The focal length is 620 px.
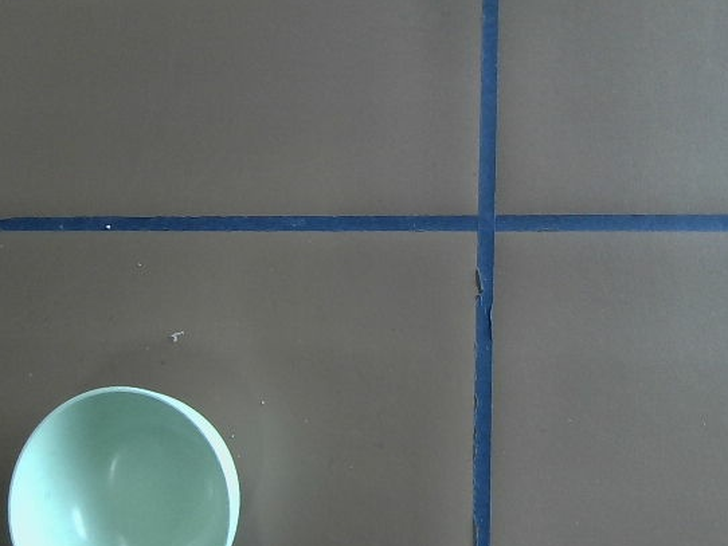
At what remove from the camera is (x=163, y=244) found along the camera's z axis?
0.419 m

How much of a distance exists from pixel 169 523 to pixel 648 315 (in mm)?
321

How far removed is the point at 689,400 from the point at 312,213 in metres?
0.254

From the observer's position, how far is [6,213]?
0.441 meters

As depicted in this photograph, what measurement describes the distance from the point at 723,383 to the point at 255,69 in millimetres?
350

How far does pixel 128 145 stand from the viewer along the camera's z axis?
16.91 inches

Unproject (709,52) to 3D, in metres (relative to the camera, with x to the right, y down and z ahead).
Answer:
(0.208, -0.132, 0.370)

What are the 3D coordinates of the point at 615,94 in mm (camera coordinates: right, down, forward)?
(154, -109, 377)

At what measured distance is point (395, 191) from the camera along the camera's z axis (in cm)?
39.5

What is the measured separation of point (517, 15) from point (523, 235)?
5.51 inches

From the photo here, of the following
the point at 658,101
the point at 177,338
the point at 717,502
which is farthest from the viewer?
the point at 177,338

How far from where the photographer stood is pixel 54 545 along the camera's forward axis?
372 mm

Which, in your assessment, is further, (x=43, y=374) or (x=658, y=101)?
(x=43, y=374)

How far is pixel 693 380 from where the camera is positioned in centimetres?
35.5

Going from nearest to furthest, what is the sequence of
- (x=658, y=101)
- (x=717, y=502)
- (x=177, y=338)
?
(x=717, y=502), (x=658, y=101), (x=177, y=338)

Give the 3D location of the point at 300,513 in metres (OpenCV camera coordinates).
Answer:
(-0.040, 0.151, 0.388)

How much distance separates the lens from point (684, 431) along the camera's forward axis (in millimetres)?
354

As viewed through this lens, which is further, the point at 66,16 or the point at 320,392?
the point at 66,16

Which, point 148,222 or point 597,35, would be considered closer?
point 597,35

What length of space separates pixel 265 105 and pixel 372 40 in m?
0.082

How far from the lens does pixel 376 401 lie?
385 millimetres

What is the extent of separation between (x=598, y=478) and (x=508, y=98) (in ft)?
0.775

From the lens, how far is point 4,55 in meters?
0.452
